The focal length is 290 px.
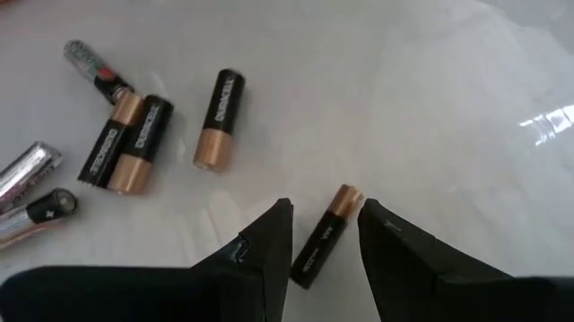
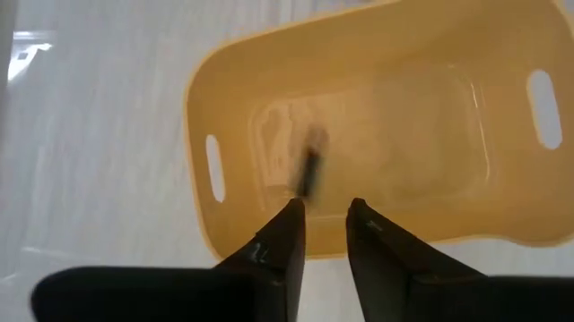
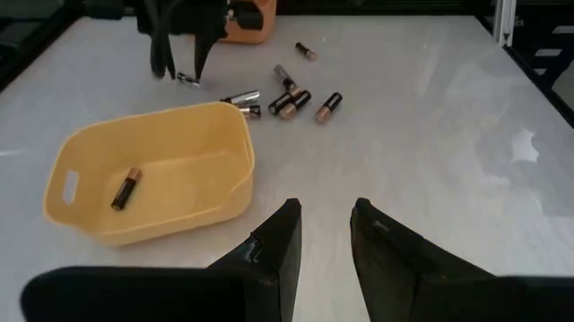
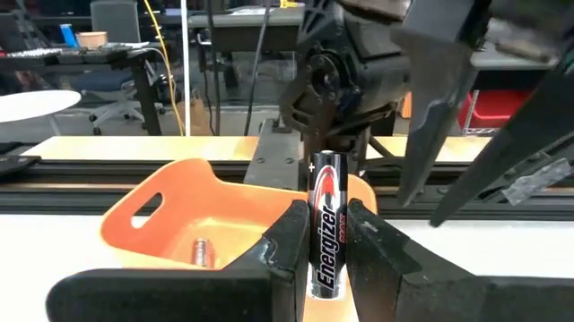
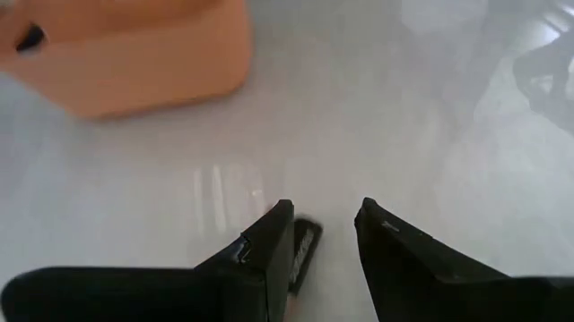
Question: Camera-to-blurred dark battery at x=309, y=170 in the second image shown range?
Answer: About 173mm.

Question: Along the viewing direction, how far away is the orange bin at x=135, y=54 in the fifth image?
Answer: About 173mm.

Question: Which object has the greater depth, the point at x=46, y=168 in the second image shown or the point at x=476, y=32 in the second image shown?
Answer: The point at x=46, y=168 in the second image shown.

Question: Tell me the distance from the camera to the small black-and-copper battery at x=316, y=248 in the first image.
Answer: About 114mm.

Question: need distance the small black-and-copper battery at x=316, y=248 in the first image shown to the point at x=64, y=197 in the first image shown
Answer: About 117mm.

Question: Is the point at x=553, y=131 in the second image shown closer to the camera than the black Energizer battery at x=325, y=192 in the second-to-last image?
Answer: No.

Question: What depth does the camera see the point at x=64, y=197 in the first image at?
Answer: About 133mm.

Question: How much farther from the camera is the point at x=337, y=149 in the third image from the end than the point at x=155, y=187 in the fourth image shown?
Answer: 108mm.

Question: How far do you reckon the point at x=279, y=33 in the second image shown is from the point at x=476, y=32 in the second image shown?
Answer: About 88mm.

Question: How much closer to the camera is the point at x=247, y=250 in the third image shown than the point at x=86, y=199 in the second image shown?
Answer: 136mm.

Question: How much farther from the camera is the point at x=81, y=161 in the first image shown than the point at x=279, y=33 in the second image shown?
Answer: 25mm.

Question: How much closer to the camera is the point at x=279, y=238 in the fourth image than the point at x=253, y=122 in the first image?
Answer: 69mm.

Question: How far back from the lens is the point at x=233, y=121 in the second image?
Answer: About 165mm.

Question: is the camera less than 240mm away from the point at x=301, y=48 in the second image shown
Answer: Yes.

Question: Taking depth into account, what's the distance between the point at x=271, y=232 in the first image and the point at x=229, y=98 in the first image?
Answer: About 77mm.

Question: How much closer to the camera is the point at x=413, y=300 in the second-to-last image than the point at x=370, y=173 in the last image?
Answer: 104mm.

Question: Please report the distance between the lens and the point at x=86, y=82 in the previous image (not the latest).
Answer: About 2315mm.

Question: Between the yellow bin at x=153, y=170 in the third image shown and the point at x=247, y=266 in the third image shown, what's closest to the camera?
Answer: The point at x=247, y=266 in the third image shown.

